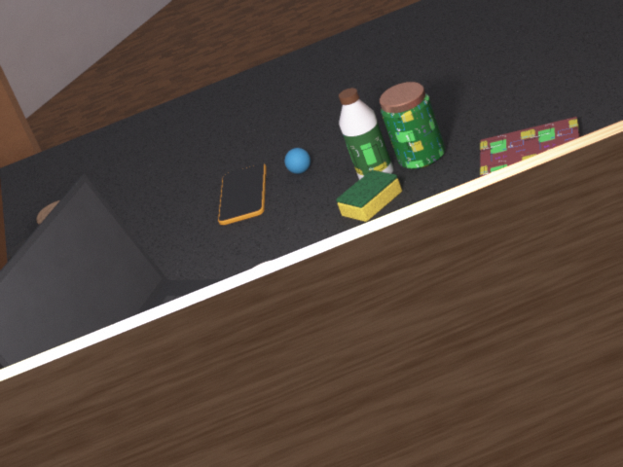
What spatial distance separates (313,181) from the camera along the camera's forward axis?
2.700 meters

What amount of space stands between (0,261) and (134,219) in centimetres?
169.6

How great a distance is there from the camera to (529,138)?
8.432ft

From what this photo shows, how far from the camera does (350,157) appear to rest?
2.728 meters

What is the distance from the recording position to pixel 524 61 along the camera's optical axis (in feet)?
9.220

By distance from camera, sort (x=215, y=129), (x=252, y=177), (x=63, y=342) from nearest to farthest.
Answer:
(x=63, y=342), (x=252, y=177), (x=215, y=129)

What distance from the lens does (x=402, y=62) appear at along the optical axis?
295.8cm

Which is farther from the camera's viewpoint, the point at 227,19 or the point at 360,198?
the point at 227,19

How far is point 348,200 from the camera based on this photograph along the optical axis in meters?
2.544

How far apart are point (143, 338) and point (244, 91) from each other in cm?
141.5

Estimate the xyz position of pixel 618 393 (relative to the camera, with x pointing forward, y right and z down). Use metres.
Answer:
(1.865, 0.348, 0.182)

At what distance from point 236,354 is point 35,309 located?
685mm

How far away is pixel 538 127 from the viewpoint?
8.491 feet

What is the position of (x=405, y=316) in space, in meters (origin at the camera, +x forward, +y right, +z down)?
(1.759, 0.100, 0.089)

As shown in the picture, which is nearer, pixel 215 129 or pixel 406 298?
pixel 406 298

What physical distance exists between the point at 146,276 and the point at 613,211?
97.3 cm

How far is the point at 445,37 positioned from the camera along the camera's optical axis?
298.7 cm
